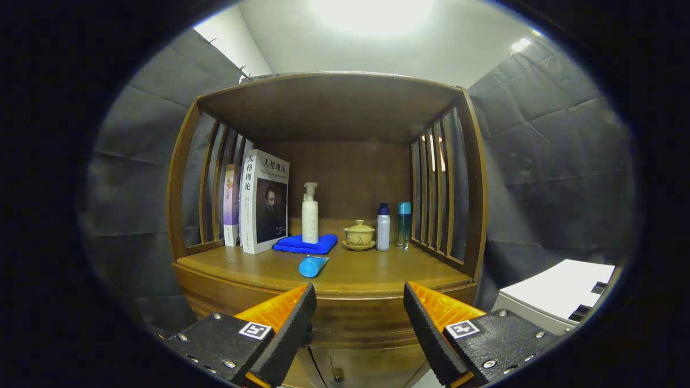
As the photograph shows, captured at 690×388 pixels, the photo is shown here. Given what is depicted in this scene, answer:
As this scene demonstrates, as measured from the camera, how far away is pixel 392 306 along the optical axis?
20.3cm

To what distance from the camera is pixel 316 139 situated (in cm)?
59.3

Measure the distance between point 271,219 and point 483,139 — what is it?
52.51 inches

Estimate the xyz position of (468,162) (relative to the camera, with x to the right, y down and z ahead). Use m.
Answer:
(0.207, -0.064, 0.265)

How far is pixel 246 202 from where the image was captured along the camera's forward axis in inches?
15.00

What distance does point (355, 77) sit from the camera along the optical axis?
264mm

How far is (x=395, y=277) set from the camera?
269mm

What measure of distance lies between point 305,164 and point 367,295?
49.5 cm

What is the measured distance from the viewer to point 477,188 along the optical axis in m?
0.243

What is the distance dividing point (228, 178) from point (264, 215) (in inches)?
5.99

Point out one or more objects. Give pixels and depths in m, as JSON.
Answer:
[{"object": "yellow lidded cup", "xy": [359, 234], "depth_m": 0.449}, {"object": "upright white pump bottle", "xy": [310, 214], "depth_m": 0.480}, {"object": "folded blue cloth", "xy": [301, 247], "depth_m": 0.425}, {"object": "dark cap", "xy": [384, 209], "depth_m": 0.467}, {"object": "drawer", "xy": [359, 324], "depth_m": 0.199}]

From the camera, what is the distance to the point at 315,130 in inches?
20.17

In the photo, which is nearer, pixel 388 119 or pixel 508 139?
pixel 388 119

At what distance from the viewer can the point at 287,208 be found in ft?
1.933

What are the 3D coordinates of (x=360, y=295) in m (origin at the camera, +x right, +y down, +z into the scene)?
(0.018, 0.156, 0.218)

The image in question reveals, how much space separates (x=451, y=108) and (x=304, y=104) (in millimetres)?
315

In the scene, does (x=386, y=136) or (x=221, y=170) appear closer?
(x=221, y=170)
